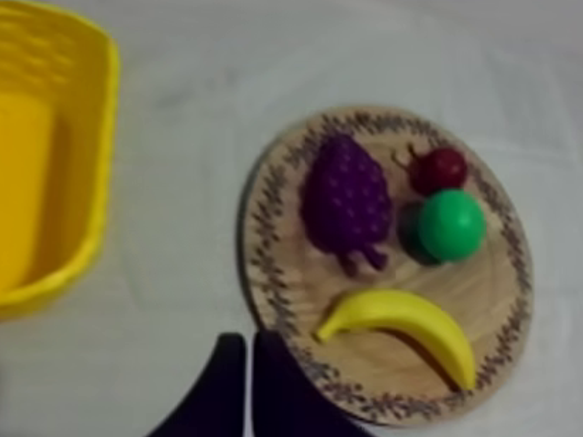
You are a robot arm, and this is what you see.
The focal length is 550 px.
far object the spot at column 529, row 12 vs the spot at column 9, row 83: spot at column 529, row 12
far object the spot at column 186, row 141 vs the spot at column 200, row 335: spot at column 186, row 141
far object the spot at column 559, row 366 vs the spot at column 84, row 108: spot at column 559, row 366
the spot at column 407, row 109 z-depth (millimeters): 580
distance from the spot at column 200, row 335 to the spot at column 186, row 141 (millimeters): 179
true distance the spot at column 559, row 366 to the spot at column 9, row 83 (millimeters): 606
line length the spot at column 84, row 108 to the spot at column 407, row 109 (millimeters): 338
